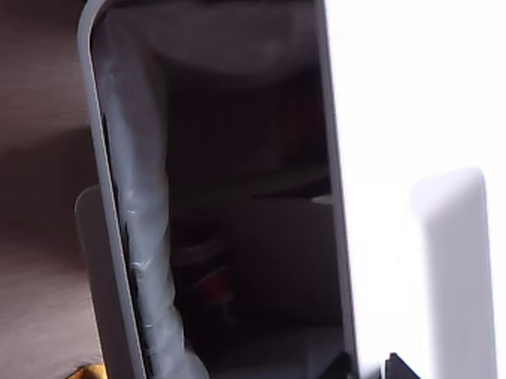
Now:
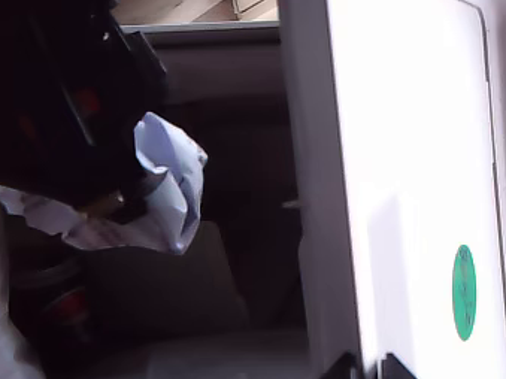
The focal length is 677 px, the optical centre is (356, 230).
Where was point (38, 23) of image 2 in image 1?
moved
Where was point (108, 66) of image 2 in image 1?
moved
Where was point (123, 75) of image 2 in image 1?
moved
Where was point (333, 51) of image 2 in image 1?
moved
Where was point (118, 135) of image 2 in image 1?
moved
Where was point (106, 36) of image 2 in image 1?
moved
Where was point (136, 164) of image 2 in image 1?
moved
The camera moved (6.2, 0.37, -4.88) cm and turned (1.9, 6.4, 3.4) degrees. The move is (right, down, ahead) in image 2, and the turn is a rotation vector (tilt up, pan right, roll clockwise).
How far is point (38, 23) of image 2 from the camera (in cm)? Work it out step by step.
Same point in image 1: it moved, so can't triangulate
Depth by eye ≈ 18.7 cm
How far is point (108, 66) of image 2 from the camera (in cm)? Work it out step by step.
Same point in image 1: it moved, so can't triangulate
Depth by eye ≈ 20.0 cm
